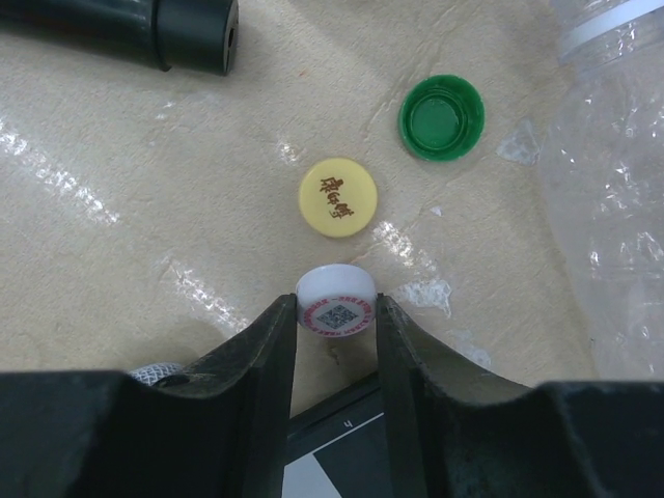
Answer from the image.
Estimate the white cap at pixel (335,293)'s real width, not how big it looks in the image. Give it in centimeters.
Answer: Around 2.7 cm
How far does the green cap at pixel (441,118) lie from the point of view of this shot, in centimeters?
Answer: Around 15.2 cm
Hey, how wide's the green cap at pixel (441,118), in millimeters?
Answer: Around 30 mm
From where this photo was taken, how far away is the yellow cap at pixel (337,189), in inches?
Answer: Around 5.8 in
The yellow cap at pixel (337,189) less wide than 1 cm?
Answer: No
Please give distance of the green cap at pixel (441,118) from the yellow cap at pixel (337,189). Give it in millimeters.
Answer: Around 48 mm
